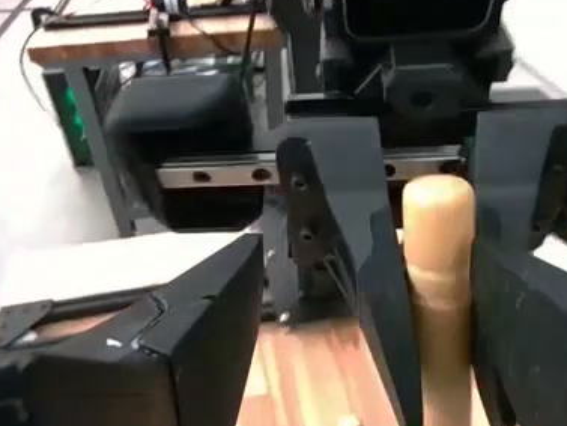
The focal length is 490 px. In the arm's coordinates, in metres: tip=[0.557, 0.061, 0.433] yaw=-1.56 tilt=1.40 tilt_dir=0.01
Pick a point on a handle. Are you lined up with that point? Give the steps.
Handle: at (438, 282)
Where the gripper would land, going straight down: (371, 302)
Offset right in the image ~ 0.016 m
Offset up in the image ~ 0.001 m
Image right, in the arm's axes = (cos(yaw), sin(yaw)) = (cos(-1.56), sin(-1.56)) = (0.011, -1.000)
Image up, in the arm's axes = (-sin(yaw), cos(yaw)) = (1.000, 0.011)
Move = offset right * image right + offset up * image up = 0.016 * (0.011, -1.000) + 0.001 * (1.000, 0.011) = (0.001, -0.016) m
New position = tip + move = (0.557, 0.061) + (0.001, -0.016) = (0.558, 0.045) m
Distance to move = sqrt(0.001**2 + (-0.016)**2) = 0.016 m
Lined up (within 0.02 m)? 0.016 < 0.02, so yes
